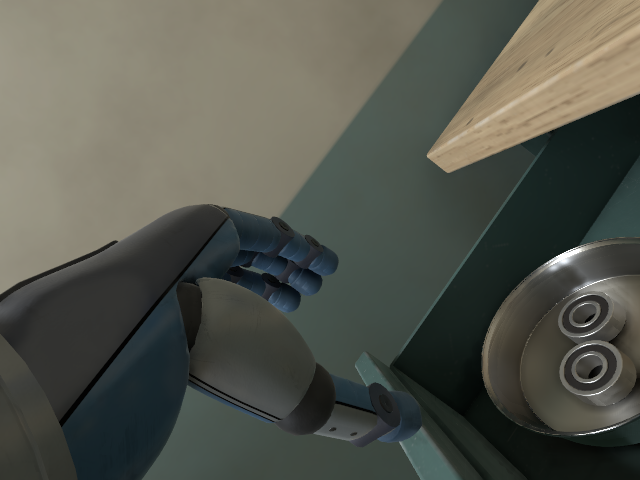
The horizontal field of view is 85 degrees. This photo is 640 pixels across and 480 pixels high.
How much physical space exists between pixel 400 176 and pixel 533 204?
0.19 m

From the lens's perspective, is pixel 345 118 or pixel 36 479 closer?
pixel 36 479

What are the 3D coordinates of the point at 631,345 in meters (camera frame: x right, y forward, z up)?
(0.200, 0.226, -0.068)

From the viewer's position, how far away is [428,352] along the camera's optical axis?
323mm

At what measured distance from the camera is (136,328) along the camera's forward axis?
62mm

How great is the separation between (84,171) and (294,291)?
1.325 ft

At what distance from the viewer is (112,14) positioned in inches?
17.74

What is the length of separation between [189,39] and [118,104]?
12.5 centimetres

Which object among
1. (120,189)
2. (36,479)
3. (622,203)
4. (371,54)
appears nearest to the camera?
(36,479)

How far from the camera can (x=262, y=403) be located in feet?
0.27

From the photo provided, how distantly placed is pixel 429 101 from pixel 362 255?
0.774 ft

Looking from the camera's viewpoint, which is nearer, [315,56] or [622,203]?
[622,203]

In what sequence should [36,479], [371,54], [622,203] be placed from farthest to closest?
[371,54]
[622,203]
[36,479]

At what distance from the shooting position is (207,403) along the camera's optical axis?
0.46m

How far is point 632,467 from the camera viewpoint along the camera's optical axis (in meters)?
0.20

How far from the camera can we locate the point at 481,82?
16.98 inches

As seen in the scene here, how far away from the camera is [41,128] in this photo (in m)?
0.44

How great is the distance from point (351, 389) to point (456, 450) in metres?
0.13

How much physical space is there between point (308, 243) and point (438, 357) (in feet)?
0.73

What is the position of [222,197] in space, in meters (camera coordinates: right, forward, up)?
(-0.128, 0.464, 0.056)

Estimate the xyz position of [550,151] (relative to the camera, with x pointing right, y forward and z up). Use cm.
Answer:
(22.1, 33.7, 8.5)

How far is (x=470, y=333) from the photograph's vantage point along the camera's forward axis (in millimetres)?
328

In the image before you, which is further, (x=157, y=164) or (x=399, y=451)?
(x=399, y=451)
